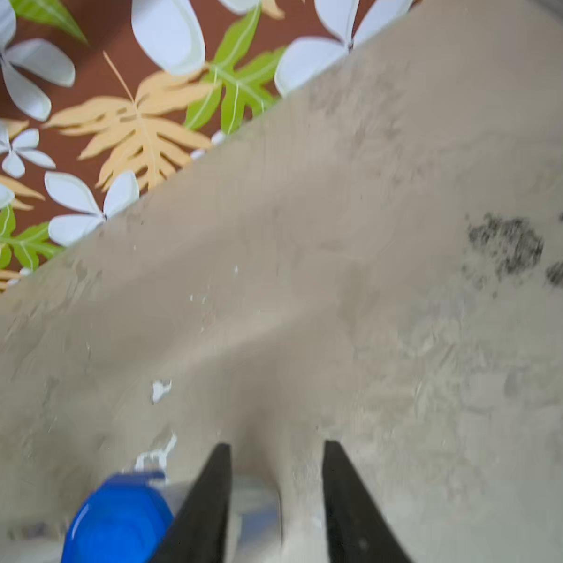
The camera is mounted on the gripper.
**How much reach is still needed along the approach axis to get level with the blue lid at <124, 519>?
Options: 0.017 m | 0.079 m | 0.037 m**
0.037 m

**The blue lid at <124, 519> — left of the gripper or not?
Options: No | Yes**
Yes

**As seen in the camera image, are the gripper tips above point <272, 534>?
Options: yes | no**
yes

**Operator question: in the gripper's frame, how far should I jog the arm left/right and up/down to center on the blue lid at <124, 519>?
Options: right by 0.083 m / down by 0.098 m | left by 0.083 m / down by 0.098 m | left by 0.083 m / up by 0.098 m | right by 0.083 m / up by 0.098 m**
left by 0.083 m / down by 0.098 m

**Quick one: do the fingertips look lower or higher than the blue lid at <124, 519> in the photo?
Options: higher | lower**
higher

